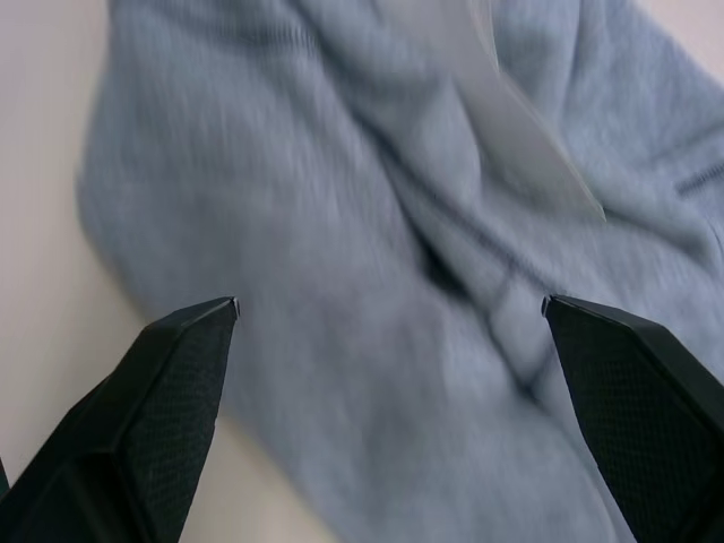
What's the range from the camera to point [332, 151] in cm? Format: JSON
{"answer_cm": 14.5}
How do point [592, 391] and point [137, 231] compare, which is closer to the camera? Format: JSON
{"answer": "point [592, 391]"}
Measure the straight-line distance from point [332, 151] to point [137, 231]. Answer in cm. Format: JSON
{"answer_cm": 7.0}
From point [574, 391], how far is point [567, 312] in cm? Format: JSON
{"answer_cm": 1.6}
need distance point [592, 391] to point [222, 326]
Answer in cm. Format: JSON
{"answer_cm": 7.4}
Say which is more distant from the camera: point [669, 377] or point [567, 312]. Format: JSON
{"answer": "point [567, 312]"}
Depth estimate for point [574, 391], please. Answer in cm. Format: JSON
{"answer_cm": 9.2}
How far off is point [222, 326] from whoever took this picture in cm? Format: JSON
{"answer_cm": 9.3}
